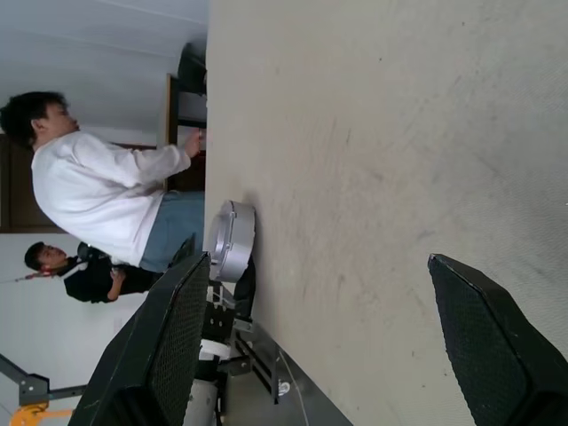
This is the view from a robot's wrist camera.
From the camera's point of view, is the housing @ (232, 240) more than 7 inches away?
Yes.
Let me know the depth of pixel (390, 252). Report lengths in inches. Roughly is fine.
8 inches.
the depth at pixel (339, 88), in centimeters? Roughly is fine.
24 centimeters.
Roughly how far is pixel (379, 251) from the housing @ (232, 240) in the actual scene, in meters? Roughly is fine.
0.20 meters.
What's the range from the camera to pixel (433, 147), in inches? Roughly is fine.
7 inches.
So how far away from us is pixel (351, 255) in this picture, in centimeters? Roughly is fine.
23 centimeters.
